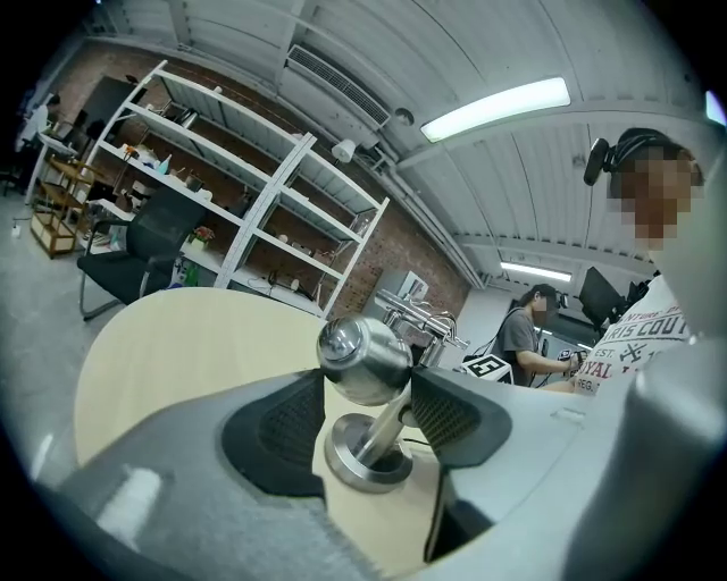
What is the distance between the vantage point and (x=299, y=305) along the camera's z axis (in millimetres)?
1462

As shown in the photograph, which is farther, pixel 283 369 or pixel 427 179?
pixel 427 179

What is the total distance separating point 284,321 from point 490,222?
9.874 ft

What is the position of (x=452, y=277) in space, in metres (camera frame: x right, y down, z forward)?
(2.023, -0.254, 3.695)

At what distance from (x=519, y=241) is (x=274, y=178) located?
10.682ft

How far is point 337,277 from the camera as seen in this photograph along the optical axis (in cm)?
161.5

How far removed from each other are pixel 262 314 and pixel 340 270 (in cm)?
174.7

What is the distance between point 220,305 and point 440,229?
2.864 meters

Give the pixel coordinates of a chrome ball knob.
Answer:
(365, 362)

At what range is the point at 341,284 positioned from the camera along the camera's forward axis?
1.631 meters

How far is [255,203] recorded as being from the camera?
3.622 ft

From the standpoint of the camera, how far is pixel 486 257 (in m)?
3.186

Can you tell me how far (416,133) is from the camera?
4.912ft

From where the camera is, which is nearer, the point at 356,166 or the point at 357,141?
the point at 357,141

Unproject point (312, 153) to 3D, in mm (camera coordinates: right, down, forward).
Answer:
(-446, -1158, 1212)

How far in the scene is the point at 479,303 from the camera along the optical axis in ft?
13.134

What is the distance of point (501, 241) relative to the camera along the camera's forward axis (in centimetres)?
231.4

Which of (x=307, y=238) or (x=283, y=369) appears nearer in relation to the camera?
(x=283, y=369)
